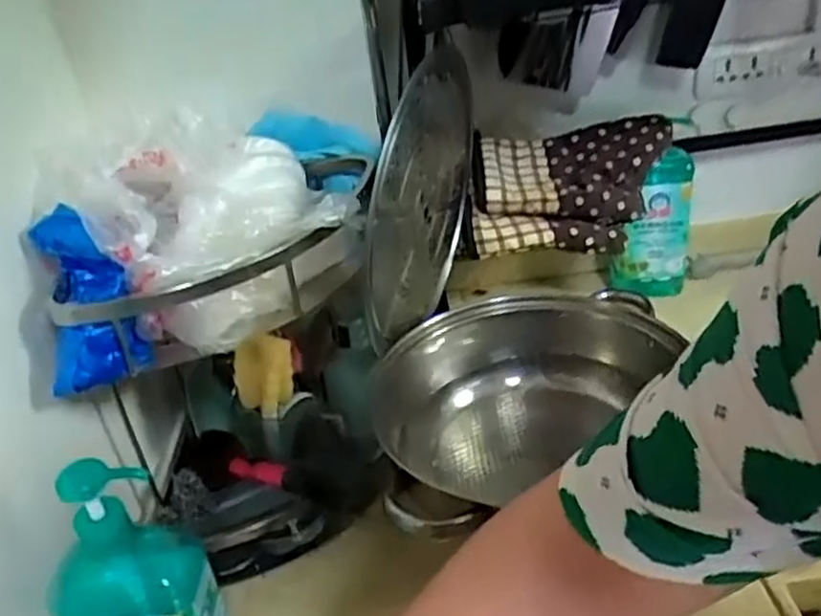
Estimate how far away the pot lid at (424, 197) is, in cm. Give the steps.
Opposite edges: (444, 41), (386, 351)
Real size: about 32.8 cm
Size in the image = sqrt((444 - 386)^2 + (351 - 41)^2) = 315 px
Focal length: about 740 px
Depth = focal length * real size / size in the image = 740 * 32.8 / 315 = 77.1 cm
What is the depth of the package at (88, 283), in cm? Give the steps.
Opposite edges: (61, 203), (91, 389)
Real size: about 14.4 cm
Size in the image = sqrt((91 - 61)^2 + (389 - 203)^2) = 188 px
Depth = focal length * real size / size in the image = 740 * 14.4 / 188 = 56.7 cm
